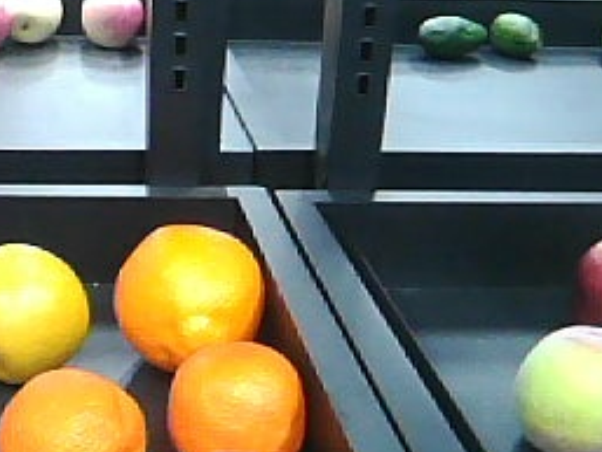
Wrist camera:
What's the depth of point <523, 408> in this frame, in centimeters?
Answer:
65.1 cm or so.
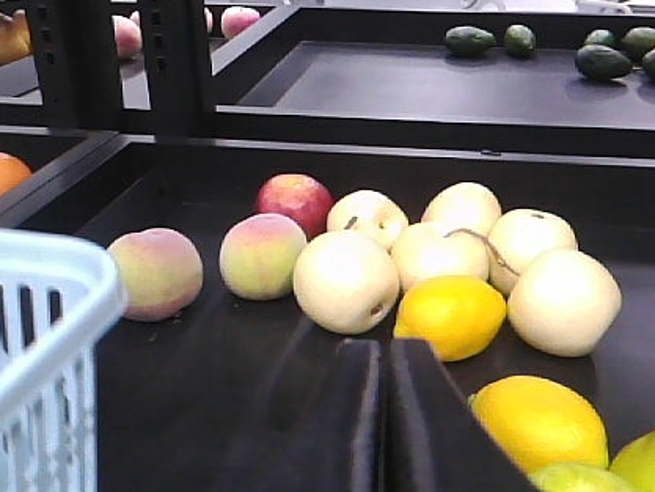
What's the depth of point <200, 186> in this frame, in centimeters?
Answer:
88.1 cm or so.
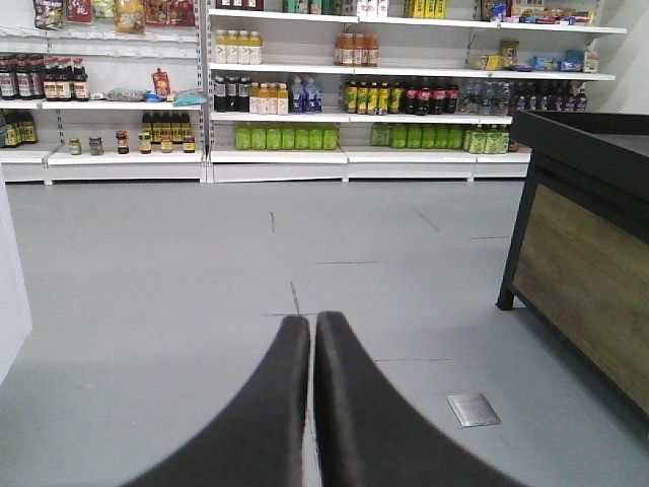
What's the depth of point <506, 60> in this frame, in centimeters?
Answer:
343.4 cm or so.
